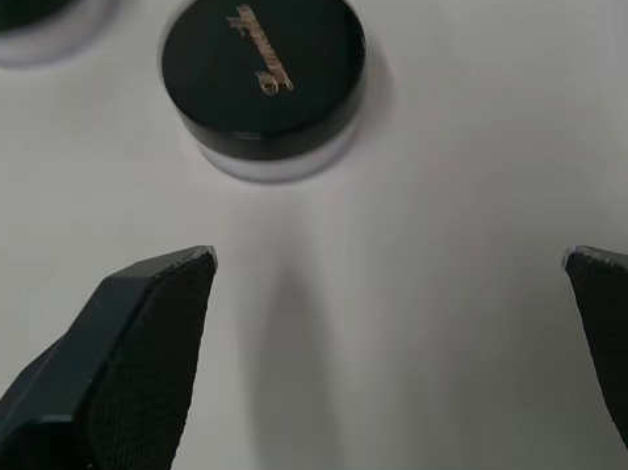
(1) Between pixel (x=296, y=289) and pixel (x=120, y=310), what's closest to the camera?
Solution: Of the two, pixel (x=296, y=289) and pixel (x=120, y=310), the one nearest the camera is pixel (x=120, y=310).
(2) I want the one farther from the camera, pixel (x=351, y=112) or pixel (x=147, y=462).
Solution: Seen from the camera, of pixel (x=351, y=112) and pixel (x=147, y=462) the further one is pixel (x=351, y=112).
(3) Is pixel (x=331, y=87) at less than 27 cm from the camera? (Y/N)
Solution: Y
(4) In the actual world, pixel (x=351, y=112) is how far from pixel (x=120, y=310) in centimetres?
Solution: In the real scene, pixel (x=351, y=112) and pixel (x=120, y=310) are separated by 9.0 cm, point to point.
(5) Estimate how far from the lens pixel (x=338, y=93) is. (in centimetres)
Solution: Along the camera's viewing axis, pixel (x=338, y=93) is 13.1 cm out.
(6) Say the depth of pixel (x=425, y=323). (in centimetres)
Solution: Seen from the camera, pixel (x=425, y=323) lies at a depth of 13.2 cm.
